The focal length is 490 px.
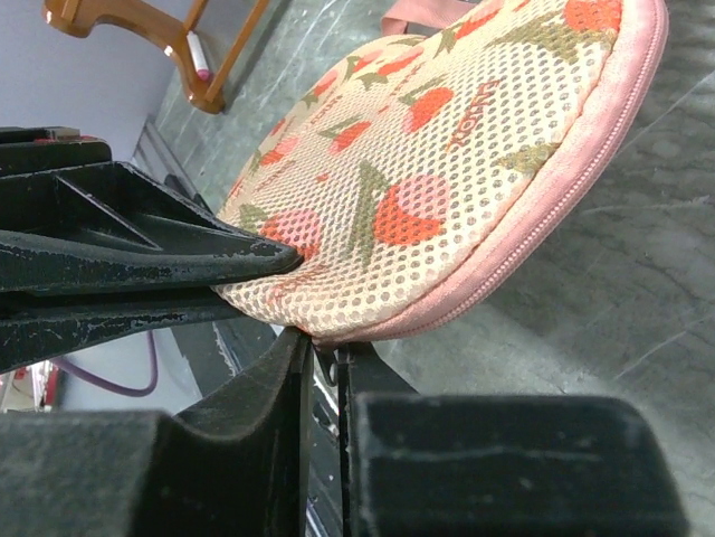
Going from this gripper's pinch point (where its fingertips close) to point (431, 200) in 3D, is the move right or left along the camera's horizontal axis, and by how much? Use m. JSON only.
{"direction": "right", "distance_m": 0.026}

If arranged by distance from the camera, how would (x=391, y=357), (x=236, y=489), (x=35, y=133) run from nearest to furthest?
1. (x=236, y=489)
2. (x=35, y=133)
3. (x=391, y=357)

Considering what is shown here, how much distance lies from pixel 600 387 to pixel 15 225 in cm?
21.6

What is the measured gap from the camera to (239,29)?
51.1 centimetres

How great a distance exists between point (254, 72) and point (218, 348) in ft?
0.912

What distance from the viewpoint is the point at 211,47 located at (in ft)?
1.818

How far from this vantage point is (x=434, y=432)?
0.032 m

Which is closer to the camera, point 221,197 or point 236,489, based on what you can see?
point 236,489

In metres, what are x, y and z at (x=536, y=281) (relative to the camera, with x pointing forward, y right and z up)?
(0.225, 0.083, -0.006)

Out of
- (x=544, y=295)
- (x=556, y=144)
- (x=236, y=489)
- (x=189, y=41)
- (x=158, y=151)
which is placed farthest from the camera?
(x=158, y=151)

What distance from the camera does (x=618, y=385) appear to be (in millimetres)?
191

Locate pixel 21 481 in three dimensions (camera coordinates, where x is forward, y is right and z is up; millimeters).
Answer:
(30, -21, -13)

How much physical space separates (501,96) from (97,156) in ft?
0.439

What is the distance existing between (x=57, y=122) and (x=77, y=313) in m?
0.690

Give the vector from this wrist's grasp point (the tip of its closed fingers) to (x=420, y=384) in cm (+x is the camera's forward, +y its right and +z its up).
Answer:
(11.4, 4.2, -4.5)

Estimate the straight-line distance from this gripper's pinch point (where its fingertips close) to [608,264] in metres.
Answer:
0.126

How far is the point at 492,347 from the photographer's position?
23.5cm

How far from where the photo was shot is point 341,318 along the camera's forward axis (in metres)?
0.114

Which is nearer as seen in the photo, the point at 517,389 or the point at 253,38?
the point at 517,389

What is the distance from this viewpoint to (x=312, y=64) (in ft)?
1.337

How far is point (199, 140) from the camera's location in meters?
0.565

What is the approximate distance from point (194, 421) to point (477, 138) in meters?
0.092

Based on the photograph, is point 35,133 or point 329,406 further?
point 35,133

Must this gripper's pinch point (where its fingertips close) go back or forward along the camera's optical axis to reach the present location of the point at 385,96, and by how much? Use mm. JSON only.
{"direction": "forward", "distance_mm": 34}

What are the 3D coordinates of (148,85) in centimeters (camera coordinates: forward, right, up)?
(71.0, -31.2, 27.1)

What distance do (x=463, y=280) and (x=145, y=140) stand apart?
2.398 ft

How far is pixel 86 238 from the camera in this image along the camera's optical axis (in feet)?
0.473
